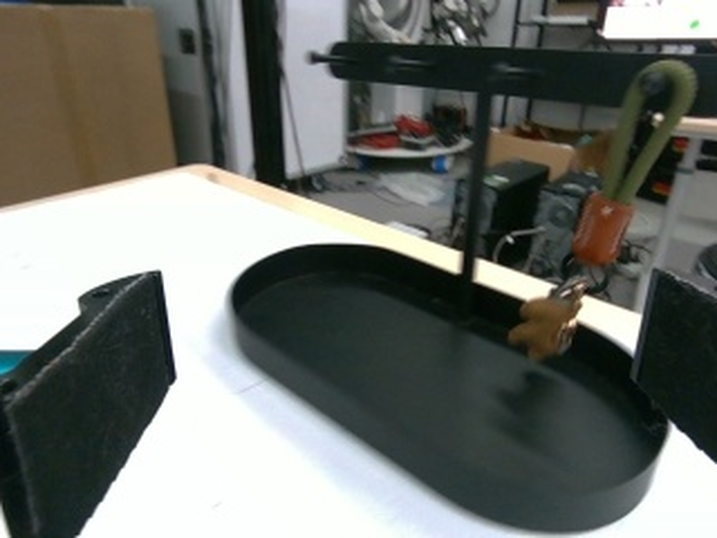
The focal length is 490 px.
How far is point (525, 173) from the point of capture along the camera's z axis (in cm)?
177.5

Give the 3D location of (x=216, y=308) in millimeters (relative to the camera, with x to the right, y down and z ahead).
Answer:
(-115, 32, 390)

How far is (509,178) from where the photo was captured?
1.711m

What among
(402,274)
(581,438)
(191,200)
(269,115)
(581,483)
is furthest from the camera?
(269,115)

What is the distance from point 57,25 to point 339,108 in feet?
4.442

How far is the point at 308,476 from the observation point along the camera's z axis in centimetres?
24.8

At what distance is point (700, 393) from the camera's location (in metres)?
0.079

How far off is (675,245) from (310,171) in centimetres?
173.7

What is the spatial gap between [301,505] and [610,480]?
15.5cm

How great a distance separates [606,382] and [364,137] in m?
2.811

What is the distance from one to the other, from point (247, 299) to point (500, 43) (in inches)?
129.83

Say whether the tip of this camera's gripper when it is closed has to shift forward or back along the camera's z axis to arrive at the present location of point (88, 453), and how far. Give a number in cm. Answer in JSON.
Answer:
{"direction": "back", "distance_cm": 4.7}

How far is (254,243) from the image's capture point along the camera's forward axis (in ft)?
1.644

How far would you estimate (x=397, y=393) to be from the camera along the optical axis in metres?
0.303

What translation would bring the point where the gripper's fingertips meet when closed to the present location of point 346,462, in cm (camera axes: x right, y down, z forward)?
(-1.3, 9.6, 14.4)

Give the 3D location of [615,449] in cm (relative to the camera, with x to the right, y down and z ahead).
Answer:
(13.9, 9.8, 26.5)

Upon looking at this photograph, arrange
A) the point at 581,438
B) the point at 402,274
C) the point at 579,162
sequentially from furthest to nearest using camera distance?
1. the point at 579,162
2. the point at 402,274
3. the point at 581,438

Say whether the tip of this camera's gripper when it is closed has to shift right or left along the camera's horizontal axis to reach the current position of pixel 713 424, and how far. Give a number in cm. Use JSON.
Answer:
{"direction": "right", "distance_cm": 4.9}

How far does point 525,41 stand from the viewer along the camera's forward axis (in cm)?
303.5

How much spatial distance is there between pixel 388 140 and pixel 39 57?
1.865 meters

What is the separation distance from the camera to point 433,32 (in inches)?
115.42

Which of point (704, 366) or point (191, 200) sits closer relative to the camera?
point (704, 366)

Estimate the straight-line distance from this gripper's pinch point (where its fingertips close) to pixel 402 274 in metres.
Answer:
0.301

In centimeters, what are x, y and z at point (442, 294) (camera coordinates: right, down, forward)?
(6.7, 2.1, 39.0)

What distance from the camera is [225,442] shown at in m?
0.267

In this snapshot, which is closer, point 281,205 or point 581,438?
point 581,438

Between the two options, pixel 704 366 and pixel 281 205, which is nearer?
pixel 704 366
